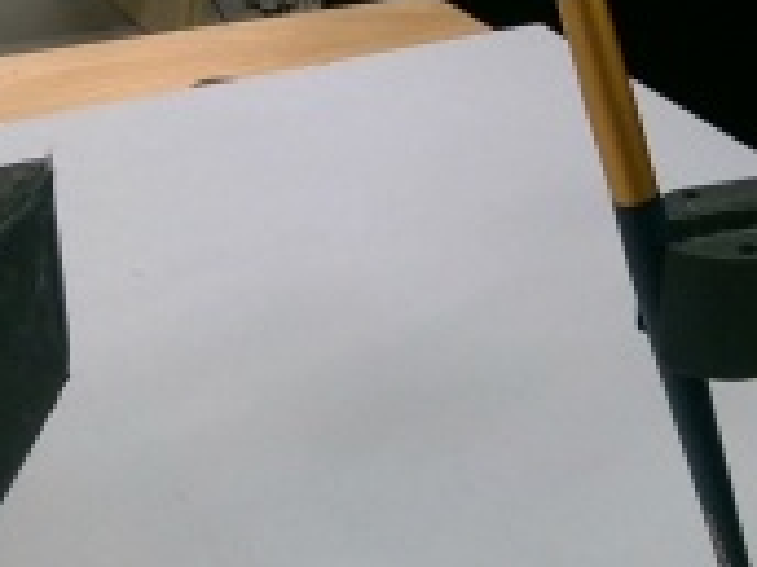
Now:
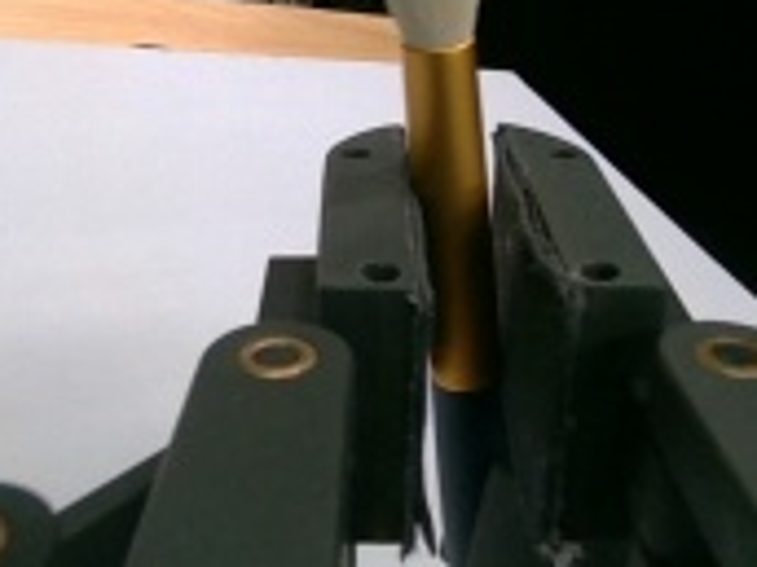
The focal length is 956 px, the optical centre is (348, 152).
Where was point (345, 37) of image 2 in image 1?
[378, 27]
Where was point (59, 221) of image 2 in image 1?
[191, 257]
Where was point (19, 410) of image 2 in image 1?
[212, 423]
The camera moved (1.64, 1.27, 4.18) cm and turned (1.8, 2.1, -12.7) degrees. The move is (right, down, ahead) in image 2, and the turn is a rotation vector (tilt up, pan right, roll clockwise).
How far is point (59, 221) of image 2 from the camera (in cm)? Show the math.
Same point in image 1: (191, 257)
Lens distortion: small
With the camera's turn undone = (191, 257) rotated by (-1.8, -2.1, 12.7) degrees = (132, 247)
Disparity in x = 132 - 59 = 73 px
Pixels from centre = 132 - 348 = -216 px
Depth = (focal length * move right - pixels from centre * move ahead) / disparity = (956 * 1.64 - (-216) * 4.18) / 73 = (1567.84 - (-902.88)) / 73 = 2470.72 / 73 = 33.8 cm
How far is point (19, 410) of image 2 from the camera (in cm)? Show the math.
Same point in image 1: (212, 423)
Lens distortion: small
With the camera's turn undone = (212, 423) rotated by (-1.8, -2.1, 12.7) degrees = (114, 416)
Disparity in x = 114 - 19 = 95 px
Pixels from centre = 114 - 348 = -234 px
Depth = (focal length * move right - pixels from centre * move ahead) / disparity = (956 * 1.64 - (-234) * 4.18) / 95 = (1567.84 - (-978.12)) / 95 = 2545.96 / 95 = 26.8 cm
